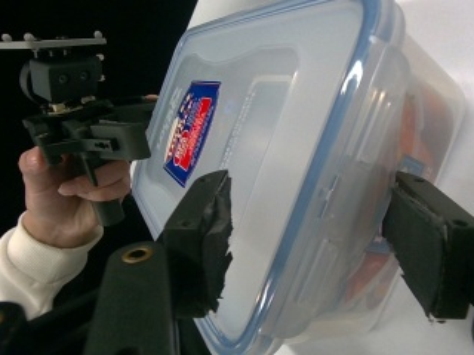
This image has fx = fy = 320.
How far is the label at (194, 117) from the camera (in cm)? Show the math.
Physical size ≈ 5.2 cm
Edges: (174, 178), (206, 81)
Size in pixels = √((206 - 174)² + (178 - 81)²) = 102 px
Depth = focal length × physical size / size in pixels = 320 × 5.2 / 102 = 16.3 cm
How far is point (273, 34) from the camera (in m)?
0.124
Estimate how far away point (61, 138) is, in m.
0.230
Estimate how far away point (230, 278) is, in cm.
10.3
